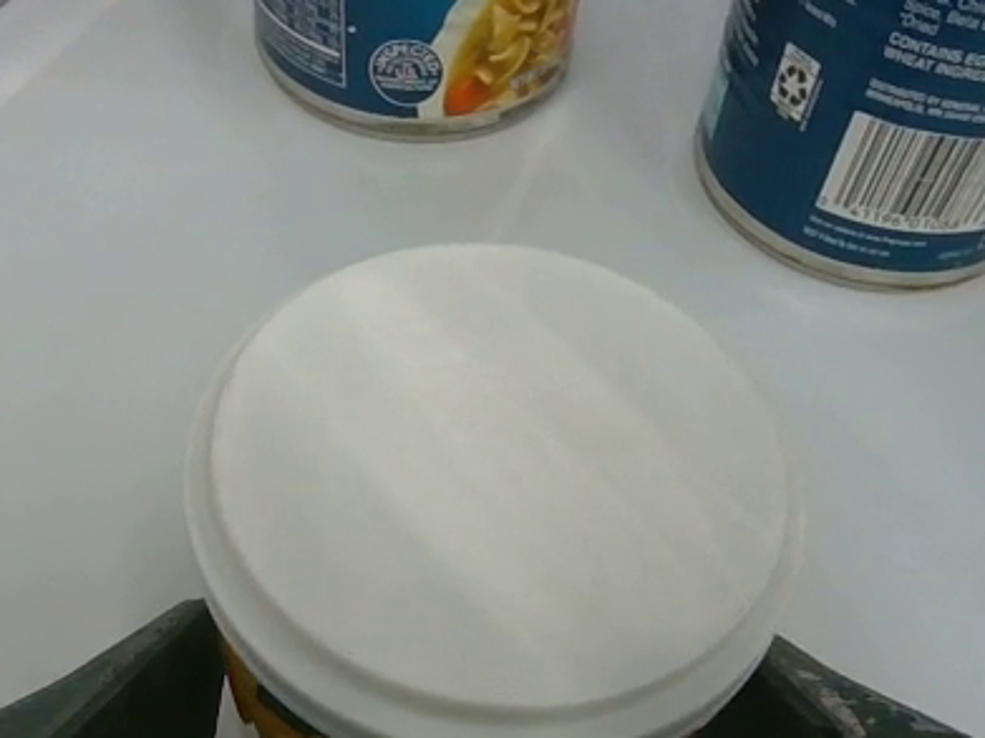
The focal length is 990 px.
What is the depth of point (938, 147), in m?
0.19
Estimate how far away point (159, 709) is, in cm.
12.4
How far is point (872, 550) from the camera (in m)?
0.18
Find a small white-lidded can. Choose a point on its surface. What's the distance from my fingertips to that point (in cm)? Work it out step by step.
Where the fingertips would meet: at (448, 619), depth ≈ 14.9 cm
Small white-lidded can: at (495, 507), depth ≈ 9.4 cm
Forward = object depth − fingertip depth = 9.4 − 14.9 = -5.5 cm
Right of the fingertips ≈ 0.5 cm
Down from the fingertips ≈ -1.8 cm
Distance = √(forward² + right² + down²) = √((-5.5)² + 0.5² + (-1.8)²) = 5.8 cm
